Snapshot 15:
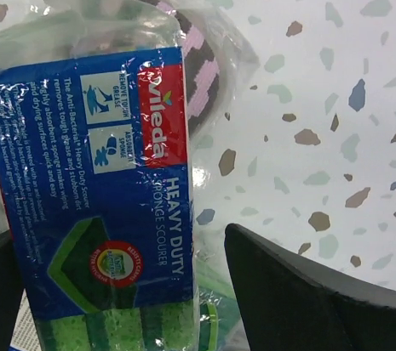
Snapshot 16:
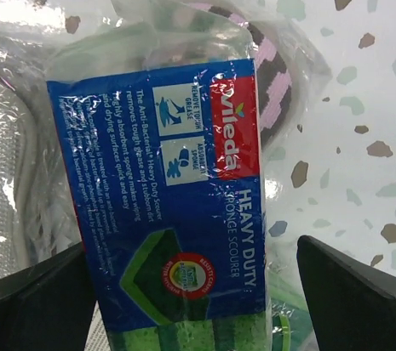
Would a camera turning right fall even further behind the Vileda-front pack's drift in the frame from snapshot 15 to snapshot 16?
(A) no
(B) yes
(A) no
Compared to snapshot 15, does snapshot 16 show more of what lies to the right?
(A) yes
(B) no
(B) no
